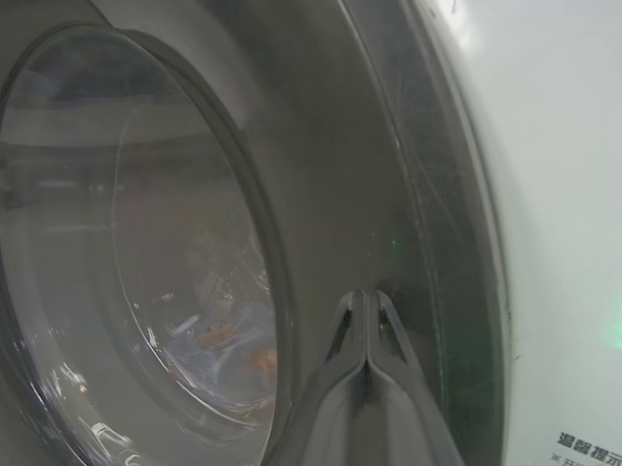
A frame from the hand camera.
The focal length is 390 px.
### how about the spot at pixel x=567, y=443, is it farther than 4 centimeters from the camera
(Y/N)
Y

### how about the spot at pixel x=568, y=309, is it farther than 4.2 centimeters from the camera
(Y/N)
Y

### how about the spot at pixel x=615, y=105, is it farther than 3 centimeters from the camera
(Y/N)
Y

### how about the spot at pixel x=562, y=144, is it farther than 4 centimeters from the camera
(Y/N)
Y

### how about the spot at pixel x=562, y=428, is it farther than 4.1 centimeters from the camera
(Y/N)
Y

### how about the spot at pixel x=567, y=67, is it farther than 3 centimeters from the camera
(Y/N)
Y

